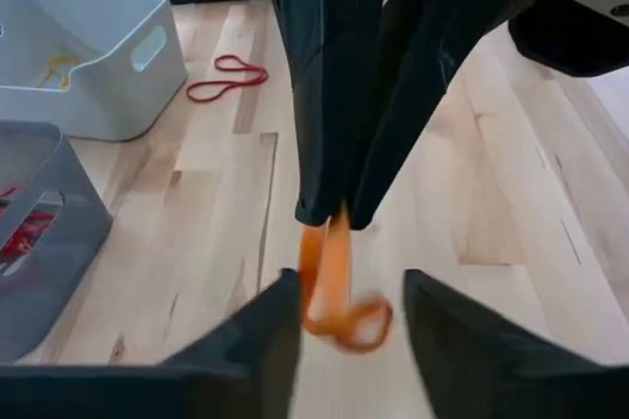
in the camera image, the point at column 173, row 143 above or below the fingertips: Above
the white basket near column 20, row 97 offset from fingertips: Left by 10.6 in, up by 1.6 in, forward by 9.7 in
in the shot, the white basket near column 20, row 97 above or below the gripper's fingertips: Above
